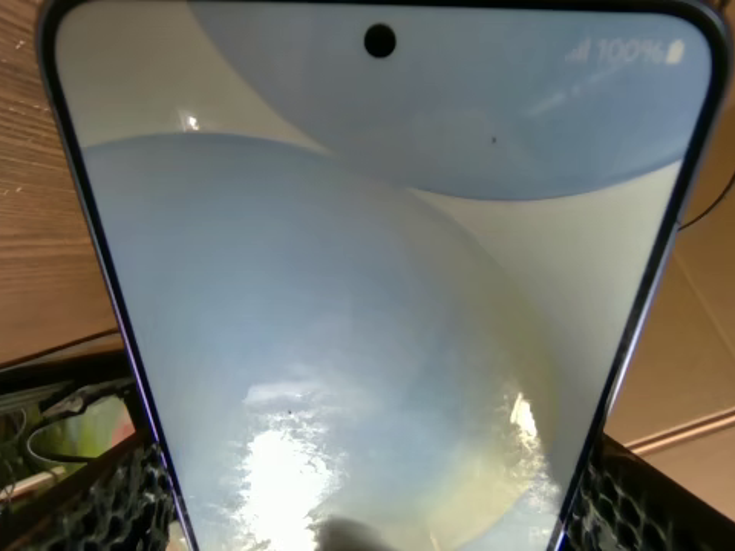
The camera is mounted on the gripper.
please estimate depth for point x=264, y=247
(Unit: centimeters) About 6.7 cm.
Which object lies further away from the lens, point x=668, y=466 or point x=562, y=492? Point x=668, y=466.
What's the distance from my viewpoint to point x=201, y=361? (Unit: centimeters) About 7.6 cm.
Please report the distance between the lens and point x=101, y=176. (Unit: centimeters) About 6.3 cm.
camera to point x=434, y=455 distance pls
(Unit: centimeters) About 8.3 cm.
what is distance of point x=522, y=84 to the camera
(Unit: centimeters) About 5.6 cm.
